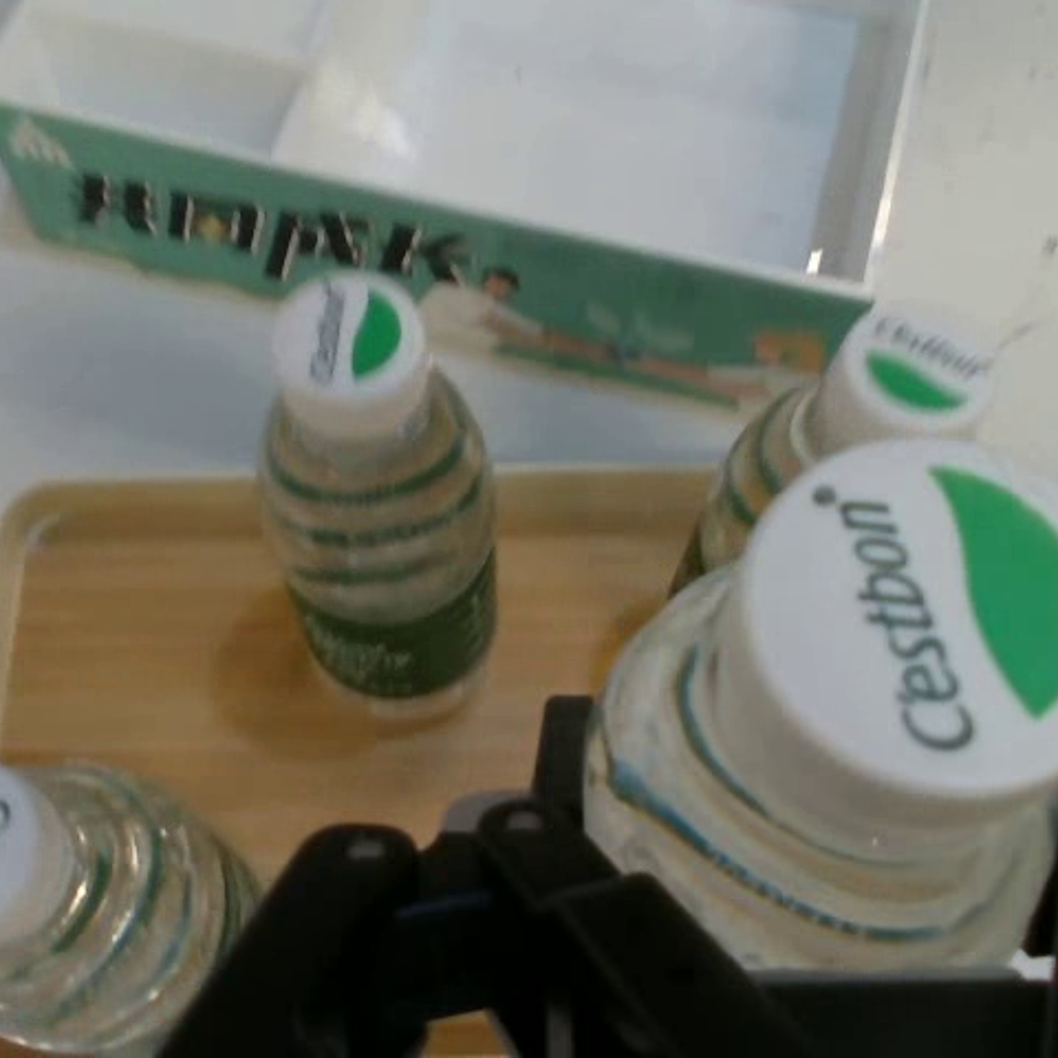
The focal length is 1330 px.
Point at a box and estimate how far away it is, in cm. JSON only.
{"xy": [633, 192], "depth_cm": 52.4}
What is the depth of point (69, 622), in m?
0.447
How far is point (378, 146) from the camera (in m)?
0.531
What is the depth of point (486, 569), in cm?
35.8
